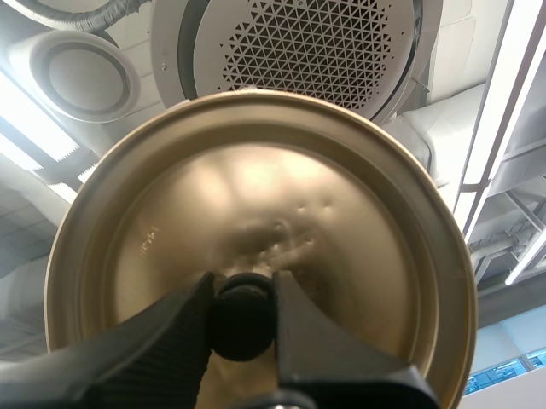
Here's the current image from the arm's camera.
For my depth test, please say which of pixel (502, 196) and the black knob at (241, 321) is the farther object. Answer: Pixel (502, 196)
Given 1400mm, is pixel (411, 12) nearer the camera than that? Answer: Yes
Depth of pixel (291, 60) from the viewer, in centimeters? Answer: 85.0cm
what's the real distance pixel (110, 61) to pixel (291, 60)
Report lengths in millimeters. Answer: 607mm
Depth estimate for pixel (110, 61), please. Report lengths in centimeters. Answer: 104.7cm
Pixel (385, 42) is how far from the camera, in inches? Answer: 35.3in
